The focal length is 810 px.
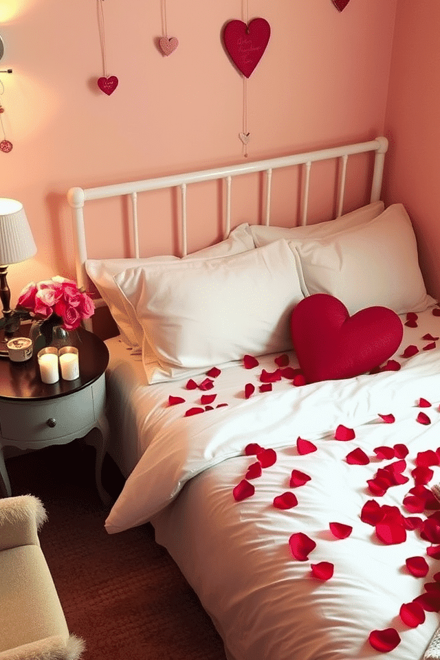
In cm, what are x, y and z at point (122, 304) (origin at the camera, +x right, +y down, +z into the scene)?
(-32, -8, 265)

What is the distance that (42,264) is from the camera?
271cm

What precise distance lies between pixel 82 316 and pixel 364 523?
1.11 m

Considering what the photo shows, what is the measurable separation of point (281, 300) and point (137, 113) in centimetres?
76

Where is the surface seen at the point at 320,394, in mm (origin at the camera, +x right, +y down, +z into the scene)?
(289, 186, 2324)

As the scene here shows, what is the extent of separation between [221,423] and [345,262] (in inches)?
35.1

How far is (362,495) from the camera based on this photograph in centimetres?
200

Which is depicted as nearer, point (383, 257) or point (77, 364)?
point (77, 364)

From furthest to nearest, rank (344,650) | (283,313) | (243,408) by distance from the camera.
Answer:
1. (283,313)
2. (243,408)
3. (344,650)

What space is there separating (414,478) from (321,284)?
0.91 meters

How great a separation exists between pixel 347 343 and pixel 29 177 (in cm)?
112

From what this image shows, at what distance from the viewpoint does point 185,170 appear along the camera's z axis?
9.24ft

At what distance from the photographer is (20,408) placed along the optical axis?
7.76 feet

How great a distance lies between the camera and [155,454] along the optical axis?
2.22 m

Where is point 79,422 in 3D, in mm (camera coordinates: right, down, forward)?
(-423, 278, 2454)

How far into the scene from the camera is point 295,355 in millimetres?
2706

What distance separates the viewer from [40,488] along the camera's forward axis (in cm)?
276

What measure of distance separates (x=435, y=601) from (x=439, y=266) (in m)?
1.62

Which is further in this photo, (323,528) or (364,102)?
(364,102)

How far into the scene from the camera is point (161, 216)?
2818 millimetres

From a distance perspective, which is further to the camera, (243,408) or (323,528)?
(243,408)

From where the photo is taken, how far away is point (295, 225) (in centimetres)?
312

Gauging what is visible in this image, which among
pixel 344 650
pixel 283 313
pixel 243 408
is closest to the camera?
pixel 344 650
